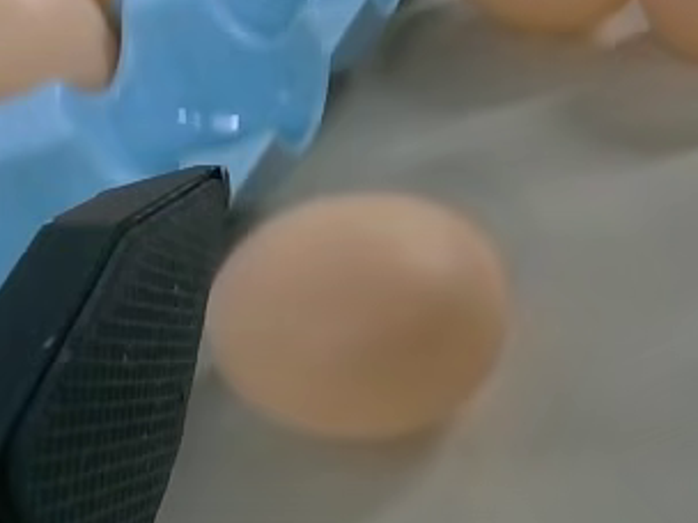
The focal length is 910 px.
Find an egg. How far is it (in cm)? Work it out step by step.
Position in the image: (359, 313)
Endpoints: (357, 196), (357, 439)
Size in pixels = 439 - 196 = 243 px
Physical size ~ 3.8 cm
Distance = focal length * physical size / size in pixels = 910 * 3.8 / 243 = 14.2 cm
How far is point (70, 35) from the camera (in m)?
0.187
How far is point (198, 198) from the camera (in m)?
0.095
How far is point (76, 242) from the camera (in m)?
0.074
